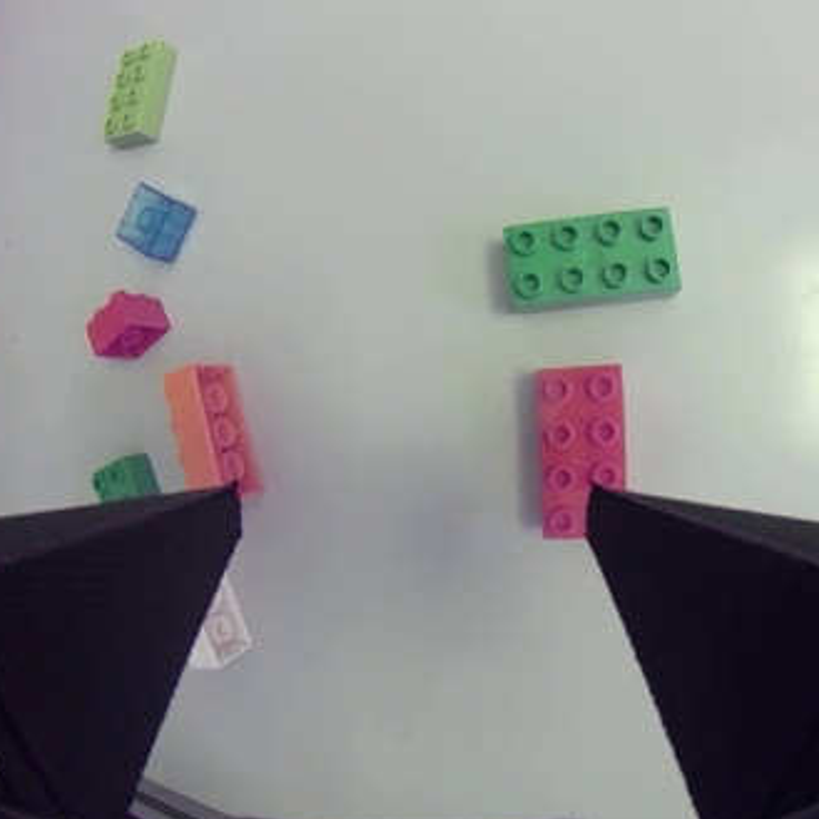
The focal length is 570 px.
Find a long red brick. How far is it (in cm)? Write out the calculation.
Location: (581, 444)
Opposite edges: (536, 453), (626, 450)
Size in pixels = √((626 − 536)² + (453 − 450)²) = 90 px
True size ≈ 3.2 cm
Distance from the camera = focal length × true size / size in pixels = 570 × 3.2 / 90 = 20.3 cm
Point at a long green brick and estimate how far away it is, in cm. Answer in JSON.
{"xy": [593, 260], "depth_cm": 19.7}
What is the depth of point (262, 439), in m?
0.256
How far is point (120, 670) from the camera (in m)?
0.059
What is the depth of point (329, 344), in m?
0.247
